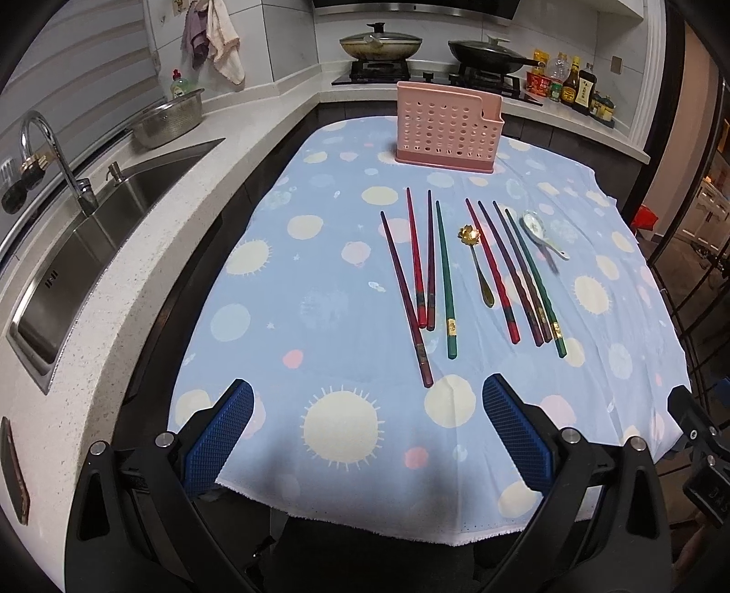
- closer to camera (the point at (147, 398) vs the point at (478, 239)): The point at (147, 398).
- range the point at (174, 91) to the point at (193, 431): 43.8 inches.
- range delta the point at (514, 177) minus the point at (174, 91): -6.5 inches.
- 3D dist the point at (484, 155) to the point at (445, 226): 8.1 inches.
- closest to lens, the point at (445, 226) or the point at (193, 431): The point at (193, 431).
